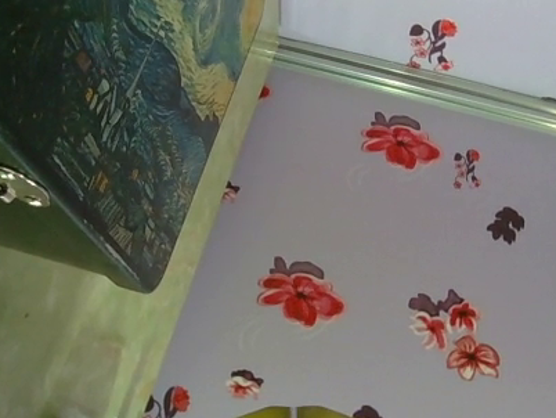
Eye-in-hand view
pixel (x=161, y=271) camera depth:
248 mm.
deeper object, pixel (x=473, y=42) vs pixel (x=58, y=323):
Pixel (x=473, y=42).
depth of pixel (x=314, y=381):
695 mm.
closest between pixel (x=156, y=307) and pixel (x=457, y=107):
Pixel (x=156, y=307).
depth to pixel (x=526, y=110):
811 mm.
